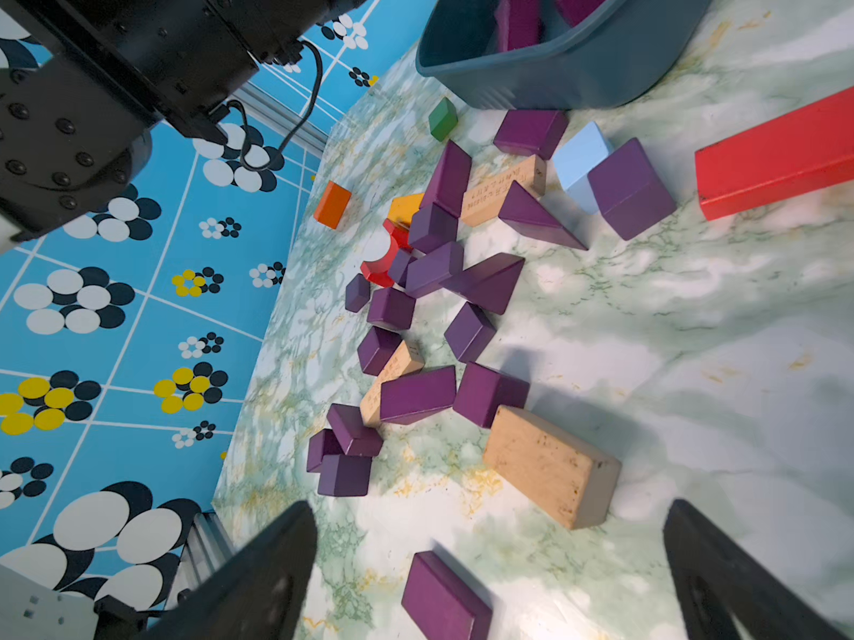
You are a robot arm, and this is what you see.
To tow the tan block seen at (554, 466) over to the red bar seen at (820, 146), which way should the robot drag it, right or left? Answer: Right.
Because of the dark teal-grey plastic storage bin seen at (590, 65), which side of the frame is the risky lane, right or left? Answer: Right.
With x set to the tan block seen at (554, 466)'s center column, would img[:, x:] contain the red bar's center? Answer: Yes.
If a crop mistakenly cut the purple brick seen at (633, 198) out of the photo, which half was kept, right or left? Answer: Left.
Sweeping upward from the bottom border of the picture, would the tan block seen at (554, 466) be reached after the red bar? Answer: No.
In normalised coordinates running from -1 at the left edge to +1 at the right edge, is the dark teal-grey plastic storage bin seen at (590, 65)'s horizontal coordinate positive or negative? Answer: Positive.
